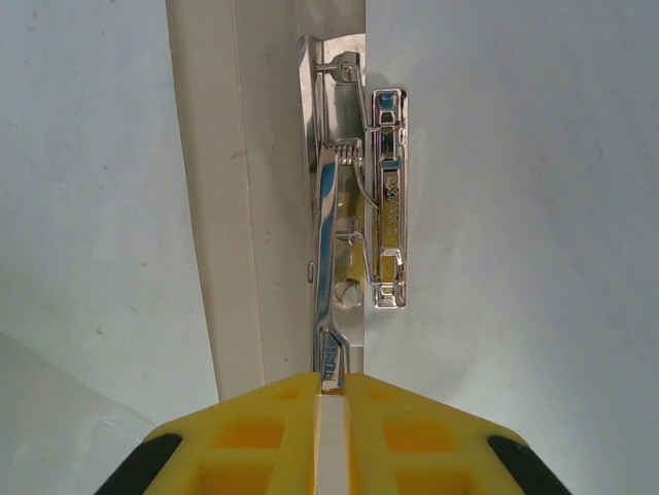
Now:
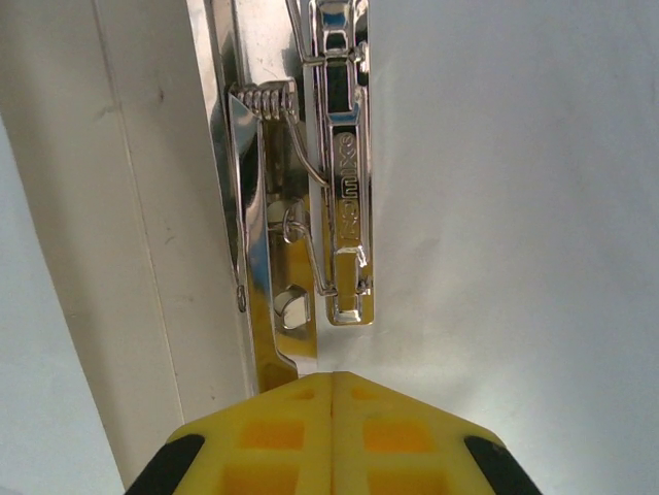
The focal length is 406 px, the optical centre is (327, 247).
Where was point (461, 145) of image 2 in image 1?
[469, 184]
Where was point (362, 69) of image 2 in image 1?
[403, 134]
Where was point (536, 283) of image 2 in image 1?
[525, 283]
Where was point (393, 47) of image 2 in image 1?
[424, 120]
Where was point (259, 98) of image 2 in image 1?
[338, 151]
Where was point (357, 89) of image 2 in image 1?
[400, 146]
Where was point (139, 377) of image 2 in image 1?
[235, 339]
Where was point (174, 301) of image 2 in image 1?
[266, 284]
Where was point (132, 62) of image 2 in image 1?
[257, 126]
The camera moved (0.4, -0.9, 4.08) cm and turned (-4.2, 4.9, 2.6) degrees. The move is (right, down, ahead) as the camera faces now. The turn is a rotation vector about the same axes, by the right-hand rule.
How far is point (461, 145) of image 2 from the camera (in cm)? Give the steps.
Same point in image 1: (469, 184)
Lens distortion: small
With the camera's turn undone = (469, 184) rotated by (4.2, -4.9, -2.6) degrees = (429, 150)
Shift in x = 429 - 461 = -32 px
Pixels from centre = 429 - 327 = 102 px
Depth = (focal length * move right - pixels from centre * move ahead) / shift = (406 * 0.4 - 102 * 4.08) / (-32) = (162.4 - 416.16) / (-32) = -253.76 / (-32) = 7.9 cm
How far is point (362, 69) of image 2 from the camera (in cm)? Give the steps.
Same point in image 1: (403, 134)
Lens distortion: small
With the camera's turn undone = (403, 134) rotated by (4.2, -4.9, -2.6) degrees = (363, 100)
Shift in y = 100 - 69 = 31 px
Pixels from centre = 100 - 247 = -147 px
Depth = (focal length * move down - pixels from centre * move ahead) / shift = (406 * (-0.9) - (-147) * 4.08) / 31 = (-365.4 - (-599.76)) / 31 = 234.36 / 31 = 7.6 cm
